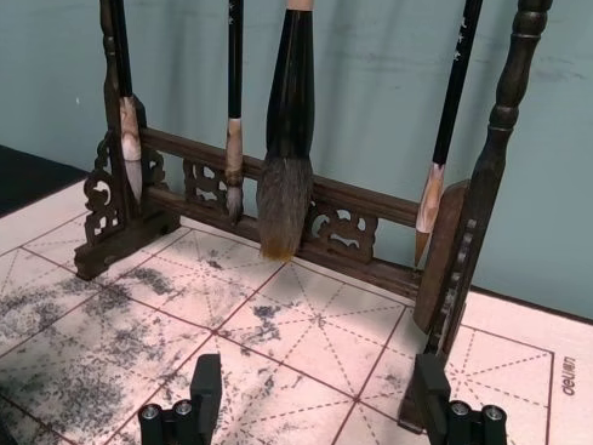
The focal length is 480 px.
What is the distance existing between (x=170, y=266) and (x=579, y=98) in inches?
12.27

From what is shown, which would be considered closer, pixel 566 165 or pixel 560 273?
pixel 566 165

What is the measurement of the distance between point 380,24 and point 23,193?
371mm

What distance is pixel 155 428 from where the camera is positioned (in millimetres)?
130

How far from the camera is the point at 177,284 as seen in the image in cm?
35.8

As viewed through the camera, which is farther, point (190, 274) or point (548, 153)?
point (190, 274)

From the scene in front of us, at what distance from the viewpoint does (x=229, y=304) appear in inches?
13.36

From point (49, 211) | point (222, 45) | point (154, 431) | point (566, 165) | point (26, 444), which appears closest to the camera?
point (154, 431)

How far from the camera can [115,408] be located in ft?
0.856

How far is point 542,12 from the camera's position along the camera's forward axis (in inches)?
7.60

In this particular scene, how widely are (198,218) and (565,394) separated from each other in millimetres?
259

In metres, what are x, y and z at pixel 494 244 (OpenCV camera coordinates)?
(0.151, 0.017, 0.364)

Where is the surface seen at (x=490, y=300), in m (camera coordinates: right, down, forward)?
(0.146, 0.058, 0.359)

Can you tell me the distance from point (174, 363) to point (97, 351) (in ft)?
0.165

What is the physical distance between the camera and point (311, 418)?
0.261 m

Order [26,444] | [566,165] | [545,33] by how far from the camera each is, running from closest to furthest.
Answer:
[26,444] < [545,33] < [566,165]

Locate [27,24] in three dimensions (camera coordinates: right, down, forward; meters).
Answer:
(-0.278, -0.204, 0.486)

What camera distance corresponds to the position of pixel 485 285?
37.9 cm

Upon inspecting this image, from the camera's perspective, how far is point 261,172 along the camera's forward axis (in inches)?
10.59

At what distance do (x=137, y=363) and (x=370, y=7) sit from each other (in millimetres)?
284

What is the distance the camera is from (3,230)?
1.345 ft

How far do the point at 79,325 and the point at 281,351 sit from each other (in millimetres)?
136

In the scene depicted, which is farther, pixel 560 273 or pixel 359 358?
pixel 560 273
